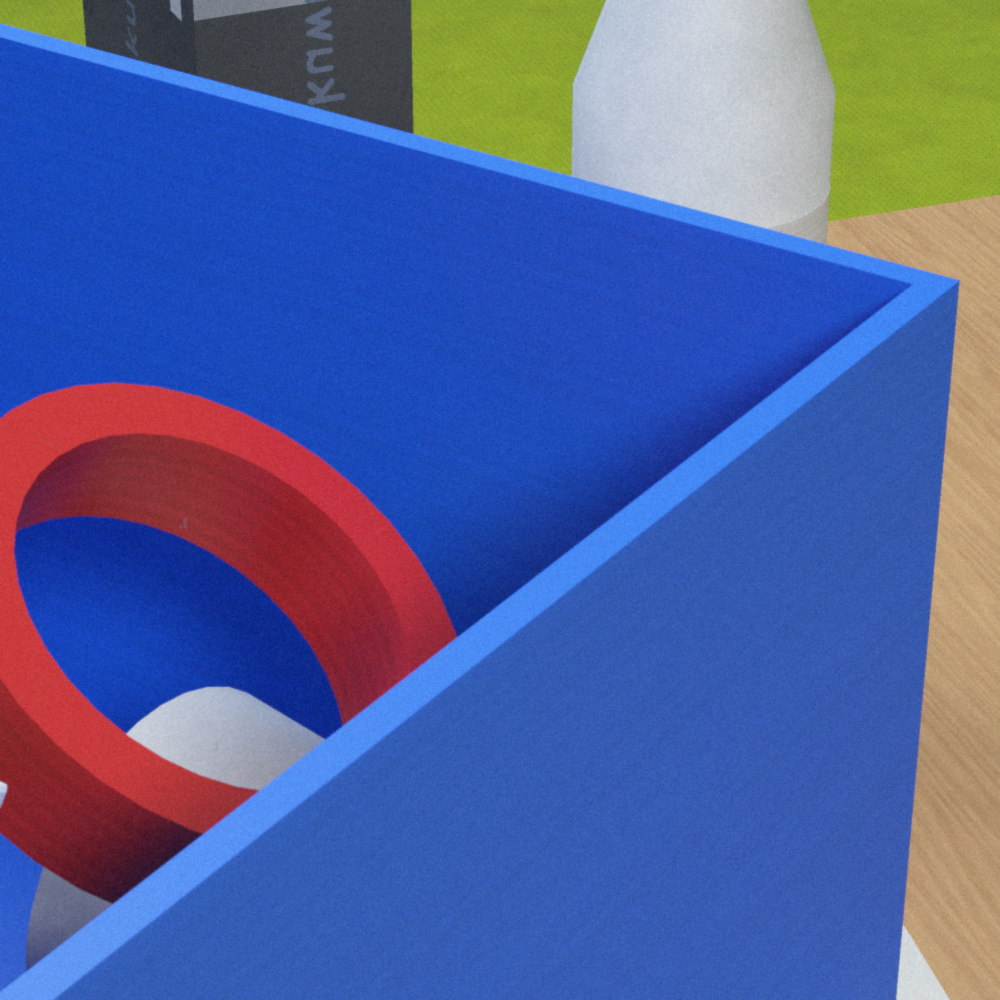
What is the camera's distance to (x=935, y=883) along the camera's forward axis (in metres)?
0.618

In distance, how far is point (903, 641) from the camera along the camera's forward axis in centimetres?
50.9

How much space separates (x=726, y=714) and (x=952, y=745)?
224 mm

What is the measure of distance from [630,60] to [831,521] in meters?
0.189

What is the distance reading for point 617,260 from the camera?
1.694 feet

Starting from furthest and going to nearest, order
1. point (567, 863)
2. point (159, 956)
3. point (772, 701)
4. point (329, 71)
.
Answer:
1. point (329, 71)
2. point (772, 701)
3. point (567, 863)
4. point (159, 956)

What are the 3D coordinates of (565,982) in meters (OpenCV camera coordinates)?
(0.010, 0.074, 0.431)

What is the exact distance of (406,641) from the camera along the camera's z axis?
503 mm

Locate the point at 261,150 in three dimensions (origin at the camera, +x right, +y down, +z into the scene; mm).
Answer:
(-47, -69, 556)

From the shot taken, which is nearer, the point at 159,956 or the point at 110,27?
the point at 159,956

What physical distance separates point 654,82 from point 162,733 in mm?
193

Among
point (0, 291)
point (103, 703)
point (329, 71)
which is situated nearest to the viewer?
point (0, 291)

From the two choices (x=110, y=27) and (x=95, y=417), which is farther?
(x=110, y=27)

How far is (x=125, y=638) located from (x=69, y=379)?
6.4cm

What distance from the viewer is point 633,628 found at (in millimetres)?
416

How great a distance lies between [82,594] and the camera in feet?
2.120

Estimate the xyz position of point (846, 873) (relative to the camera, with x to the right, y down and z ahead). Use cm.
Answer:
(6.4, 6.9, 51.8)

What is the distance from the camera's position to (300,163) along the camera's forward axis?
55.1 centimetres

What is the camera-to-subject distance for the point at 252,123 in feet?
1.818

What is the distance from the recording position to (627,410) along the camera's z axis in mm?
530

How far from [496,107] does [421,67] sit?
0.505 feet

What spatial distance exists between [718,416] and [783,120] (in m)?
0.128
